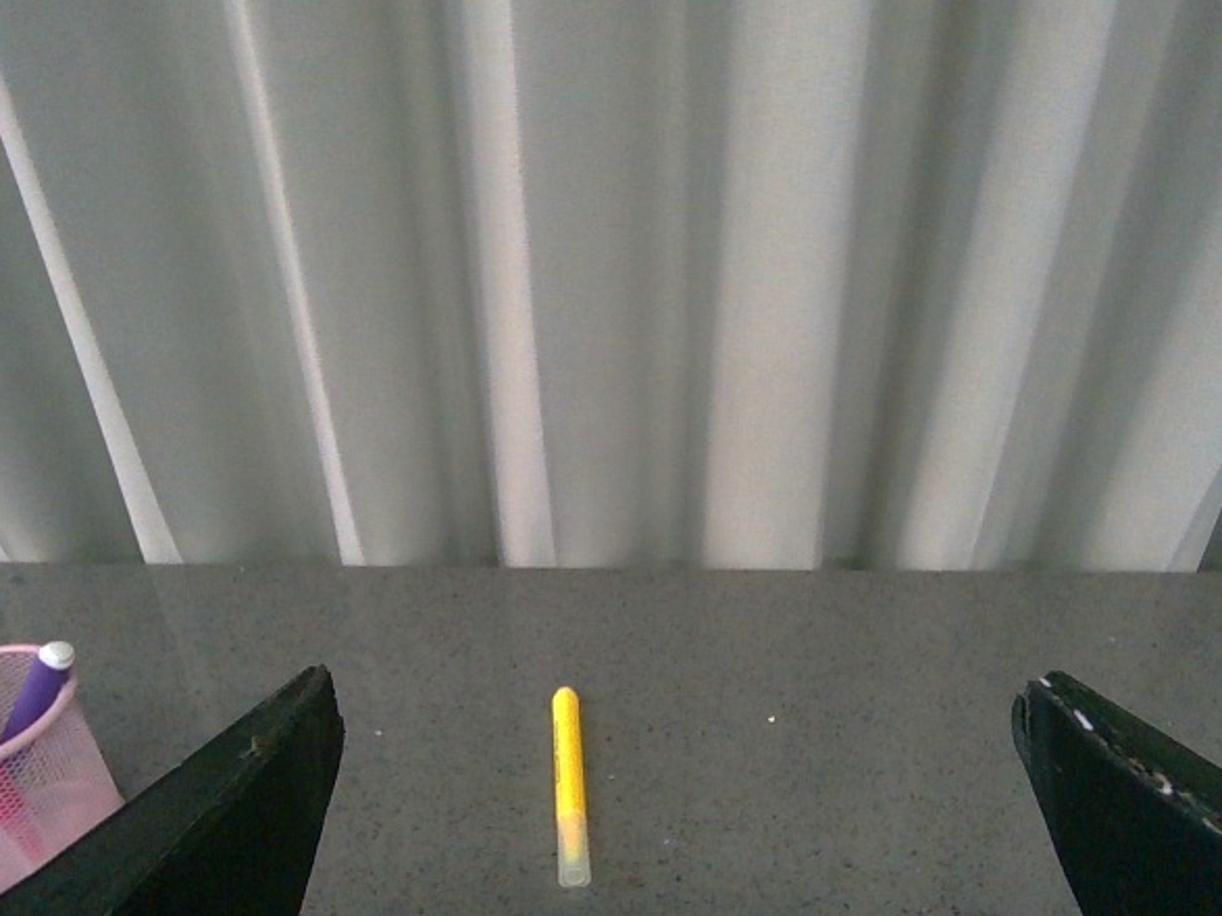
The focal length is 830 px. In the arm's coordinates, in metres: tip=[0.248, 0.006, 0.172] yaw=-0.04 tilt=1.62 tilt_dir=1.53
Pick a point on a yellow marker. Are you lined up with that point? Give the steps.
Yellow marker: at (567, 810)
Where the gripper would land if lowered vertically: below the picture
Gap right in the picture ≈ -0.032 m
Gap up in the picture ≈ 0.235 m
Picture right, in the arm's axes = (cos(yaw), sin(yaw)) = (cos(-0.04), sin(-0.04)) = (0.999, -0.040)
Picture up, in the arm's axes = (-sin(yaw), cos(yaw)) = (0.040, 0.999)
Move = gap right × picture right + gap up × picture up = -0.032 × (0.999, -0.040) + 0.235 × (0.040, 0.999) = (-0.023, 0.236) m
Target = tip + move = (0.248, 0.006) + (-0.023, 0.236) = (0.225, 0.242) m
Distance to move = √((-0.023)² + 0.236²) = 0.237 m
Lined up (within 0.02 m)? 0.237 ≥ 0.02, so no
